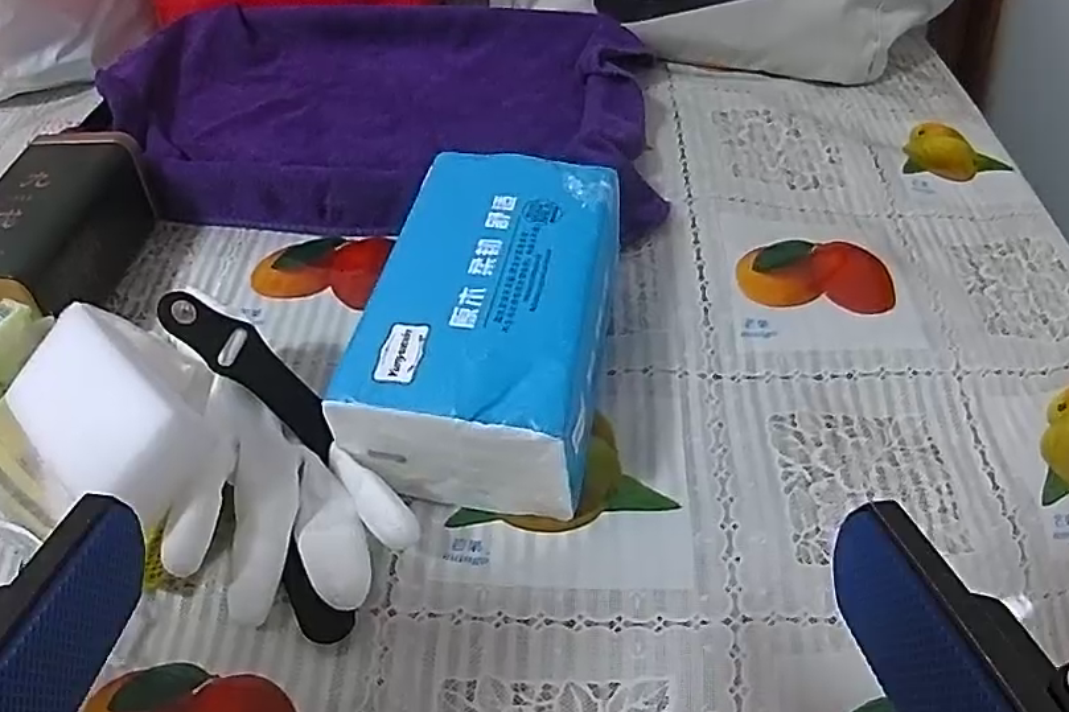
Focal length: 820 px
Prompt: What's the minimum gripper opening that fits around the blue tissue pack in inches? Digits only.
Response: 4

